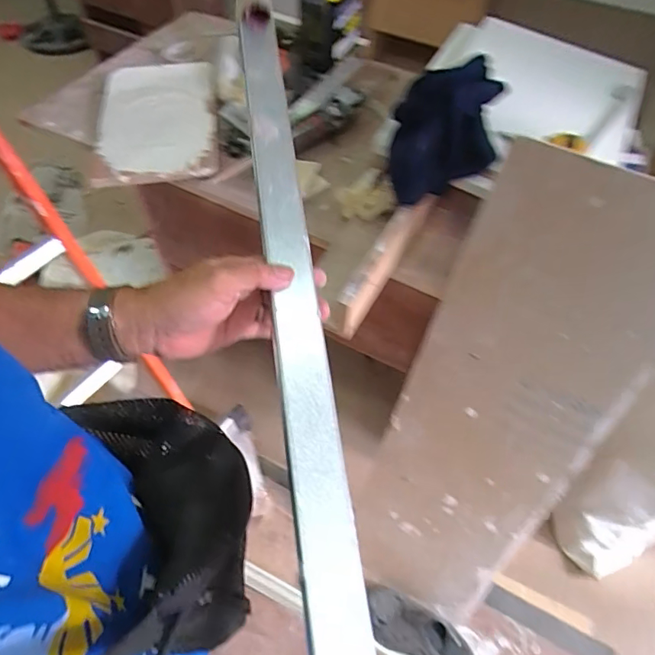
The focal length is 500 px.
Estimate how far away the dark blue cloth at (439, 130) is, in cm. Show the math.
Opposite edges: (483, 55), (399, 205)
Actual span ≈ 27.4 cm
Span in the image = √((483 − 399)² + (205 − 55)²) = 172 px
Depth = focal length × actual span / span in the image = 500 × 27.4 / 172 = 79.7 cm
